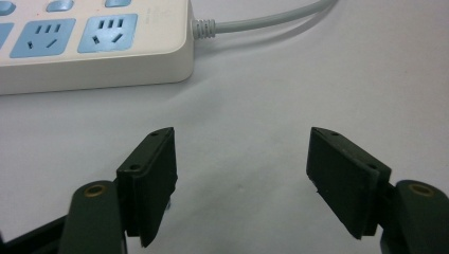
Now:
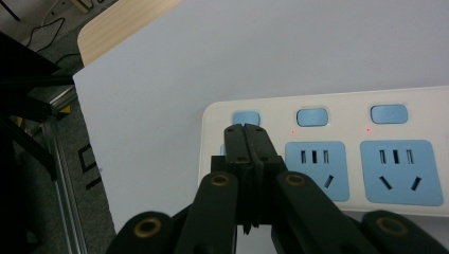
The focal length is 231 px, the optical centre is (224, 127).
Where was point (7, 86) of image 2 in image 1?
out of view
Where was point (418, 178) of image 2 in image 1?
[121, 34]
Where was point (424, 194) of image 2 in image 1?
[120, 43]
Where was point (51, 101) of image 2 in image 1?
out of view
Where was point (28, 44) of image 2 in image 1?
out of view
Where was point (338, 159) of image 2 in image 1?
[66, 29]
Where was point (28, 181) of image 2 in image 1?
out of view
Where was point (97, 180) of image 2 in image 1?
out of view
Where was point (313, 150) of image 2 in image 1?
[49, 25]
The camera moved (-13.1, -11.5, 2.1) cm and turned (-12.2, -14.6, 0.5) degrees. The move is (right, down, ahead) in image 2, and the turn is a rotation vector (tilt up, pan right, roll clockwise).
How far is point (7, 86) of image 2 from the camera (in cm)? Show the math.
In image 1: out of view, so can't triangulate
Depth: about 100.7 cm
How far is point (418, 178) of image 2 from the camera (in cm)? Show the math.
In image 1: (121, 34)
Lens distortion: small
With the camera's turn undone = (121, 34) rotated by (12.2, 14.6, -0.5) degrees = (177, -18)
Shift in x = 177 - 418 = -241 px
Pixels from centre = 177 - 224 = -47 px
Depth = (focal length * move right - pixels from centre * move ahead) / shift = (231 * (-13.1) - (-47) * 2.1) / (-241) = (-3026.1 - (-98.7)) / (-241) = -2927.4 / (-241) = 12.1 cm
